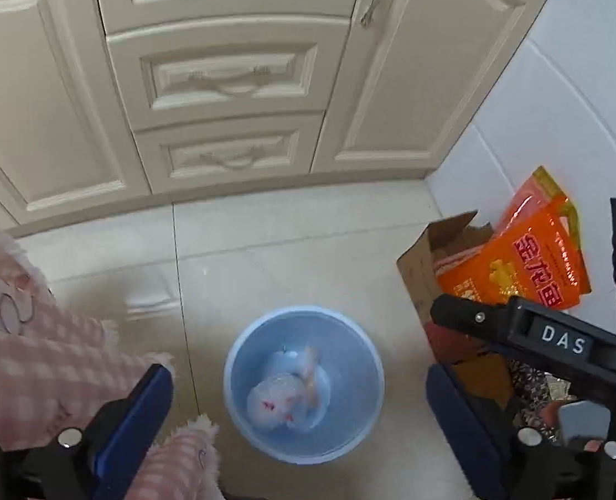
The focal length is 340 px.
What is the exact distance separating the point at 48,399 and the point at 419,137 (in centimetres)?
91.7

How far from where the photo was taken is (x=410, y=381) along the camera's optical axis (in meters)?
0.78

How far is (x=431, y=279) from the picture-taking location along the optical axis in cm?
70.9

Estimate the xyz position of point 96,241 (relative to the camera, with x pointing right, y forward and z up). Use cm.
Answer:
(-56.9, 79.4, 3.2)

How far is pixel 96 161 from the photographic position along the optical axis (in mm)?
618

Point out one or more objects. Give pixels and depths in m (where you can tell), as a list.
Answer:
- orange-and-white bag (312, 365): 0.677 m
- orange packet (528, 263): 0.617 m
- cardboard box (423, 269): 0.753 m
- clear plastic bag (276, 401)
- light blue bin (365, 401): 0.545 m

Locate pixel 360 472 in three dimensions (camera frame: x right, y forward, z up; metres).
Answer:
(0.127, 0.664, -0.514)

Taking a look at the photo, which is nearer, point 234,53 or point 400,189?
point 234,53

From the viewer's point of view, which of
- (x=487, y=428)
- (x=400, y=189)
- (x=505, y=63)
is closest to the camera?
(x=487, y=428)

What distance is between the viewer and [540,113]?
57.4 cm

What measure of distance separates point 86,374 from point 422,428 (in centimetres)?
78.7

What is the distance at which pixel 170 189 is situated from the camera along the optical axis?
793 millimetres

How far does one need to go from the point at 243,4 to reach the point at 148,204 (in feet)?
1.91

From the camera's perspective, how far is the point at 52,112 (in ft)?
1.52

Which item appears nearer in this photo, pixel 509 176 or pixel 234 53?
pixel 234 53

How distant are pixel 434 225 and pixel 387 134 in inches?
10.08

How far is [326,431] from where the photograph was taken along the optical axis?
591 mm

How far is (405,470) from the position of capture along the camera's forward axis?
26.69 inches
